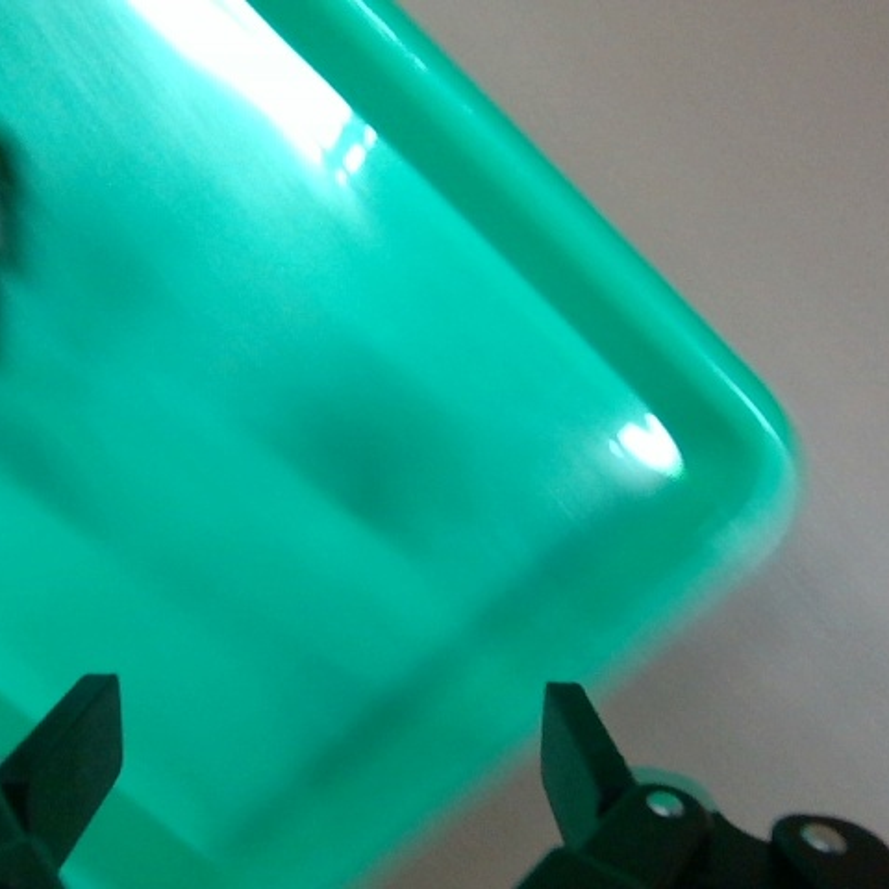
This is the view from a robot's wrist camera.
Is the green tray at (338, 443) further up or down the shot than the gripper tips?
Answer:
up
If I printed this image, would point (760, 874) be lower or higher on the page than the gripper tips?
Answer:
lower
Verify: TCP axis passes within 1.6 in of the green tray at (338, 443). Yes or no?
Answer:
no
